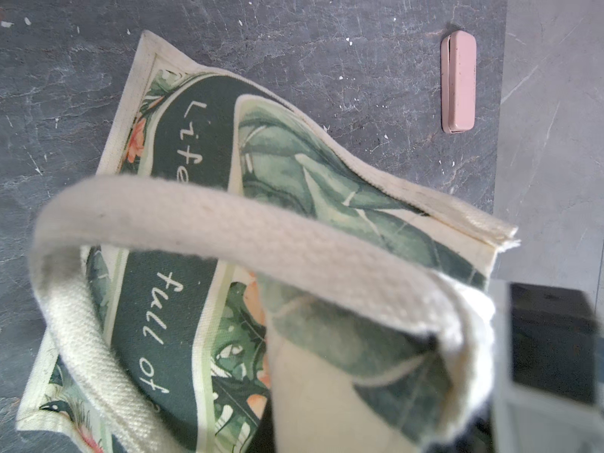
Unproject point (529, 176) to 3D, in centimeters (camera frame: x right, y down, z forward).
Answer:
(55.8, -11.5, 62.0)

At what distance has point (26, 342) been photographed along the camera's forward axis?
238 millimetres

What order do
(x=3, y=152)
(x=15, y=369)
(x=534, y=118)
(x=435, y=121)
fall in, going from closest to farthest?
(x=3, y=152)
(x=15, y=369)
(x=435, y=121)
(x=534, y=118)

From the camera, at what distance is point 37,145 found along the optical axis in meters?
0.22

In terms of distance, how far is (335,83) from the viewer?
36.0 centimetres

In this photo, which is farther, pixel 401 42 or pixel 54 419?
pixel 401 42

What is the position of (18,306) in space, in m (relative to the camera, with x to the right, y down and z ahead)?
(-0.258, 0.068, 0.232)

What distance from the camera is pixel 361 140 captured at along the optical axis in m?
0.40

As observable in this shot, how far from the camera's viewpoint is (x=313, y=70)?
1.118ft

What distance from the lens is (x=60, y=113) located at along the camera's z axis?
0.742 ft

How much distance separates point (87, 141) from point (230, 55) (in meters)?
0.17

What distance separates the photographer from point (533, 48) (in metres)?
0.57

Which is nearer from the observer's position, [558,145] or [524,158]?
[558,145]

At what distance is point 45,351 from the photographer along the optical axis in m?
0.24

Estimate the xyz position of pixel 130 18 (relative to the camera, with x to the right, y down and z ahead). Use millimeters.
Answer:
(-168, -190, 240)

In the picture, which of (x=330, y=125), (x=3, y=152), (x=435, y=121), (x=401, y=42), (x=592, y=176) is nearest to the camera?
(x=3, y=152)

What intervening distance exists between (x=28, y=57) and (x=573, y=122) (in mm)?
891

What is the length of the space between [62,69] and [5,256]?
0.16 meters

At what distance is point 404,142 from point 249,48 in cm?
29.0

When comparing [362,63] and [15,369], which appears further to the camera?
[362,63]

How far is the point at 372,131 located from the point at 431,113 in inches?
6.09

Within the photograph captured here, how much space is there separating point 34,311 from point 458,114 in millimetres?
644

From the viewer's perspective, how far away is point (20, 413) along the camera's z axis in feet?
0.79
